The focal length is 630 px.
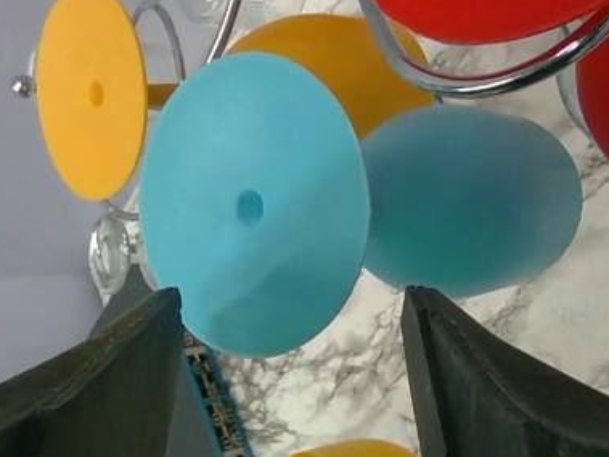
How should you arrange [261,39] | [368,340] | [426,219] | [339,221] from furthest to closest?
[368,340]
[261,39]
[426,219]
[339,221]

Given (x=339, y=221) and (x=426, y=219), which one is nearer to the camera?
(x=339, y=221)

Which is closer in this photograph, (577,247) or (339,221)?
(339,221)

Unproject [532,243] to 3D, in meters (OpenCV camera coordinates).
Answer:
(0.083, 0.006, 0.227)

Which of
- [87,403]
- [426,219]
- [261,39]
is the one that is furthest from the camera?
[261,39]

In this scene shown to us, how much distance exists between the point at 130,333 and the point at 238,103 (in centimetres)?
6.6

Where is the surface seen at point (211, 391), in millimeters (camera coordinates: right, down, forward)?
(-111, 195, 758)

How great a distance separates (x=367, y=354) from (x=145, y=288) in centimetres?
36.1

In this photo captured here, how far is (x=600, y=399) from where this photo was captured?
0.08 metres

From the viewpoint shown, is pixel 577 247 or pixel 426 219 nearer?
pixel 426 219

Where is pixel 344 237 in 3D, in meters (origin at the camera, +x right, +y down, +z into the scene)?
(0.009, 0.002, 0.138)

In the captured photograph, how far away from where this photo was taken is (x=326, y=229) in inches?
5.56

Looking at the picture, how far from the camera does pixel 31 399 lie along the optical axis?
3.36 inches

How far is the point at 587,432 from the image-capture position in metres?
0.07

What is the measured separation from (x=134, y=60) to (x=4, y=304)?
3.095 ft

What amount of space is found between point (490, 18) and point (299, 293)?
0.08m

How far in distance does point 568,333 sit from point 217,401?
1.462ft

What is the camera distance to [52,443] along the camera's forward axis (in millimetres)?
77

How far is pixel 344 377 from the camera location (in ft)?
2.02

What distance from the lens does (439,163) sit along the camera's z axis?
0.20m

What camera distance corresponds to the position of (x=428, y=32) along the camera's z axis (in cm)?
10.1

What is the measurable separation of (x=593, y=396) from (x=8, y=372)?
1.03 meters

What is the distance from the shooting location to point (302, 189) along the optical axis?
0.478 ft
